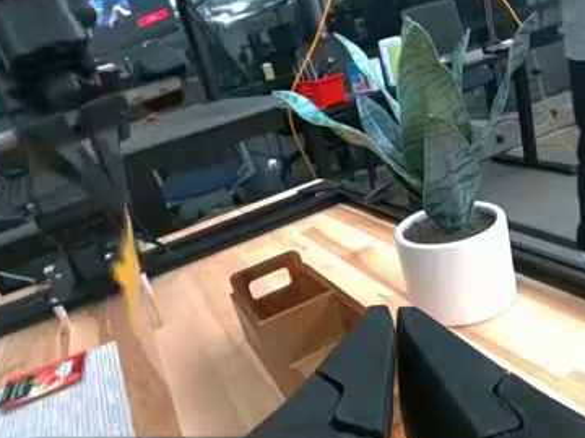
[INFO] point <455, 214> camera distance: 41.0 centimeters
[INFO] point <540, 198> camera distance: 279.9 centimeters
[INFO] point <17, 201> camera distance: 106.4 centimeters
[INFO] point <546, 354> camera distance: 35.0 centimeters
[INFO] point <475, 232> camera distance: 41.7 centimeters
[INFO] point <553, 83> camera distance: 387.2 centimeters
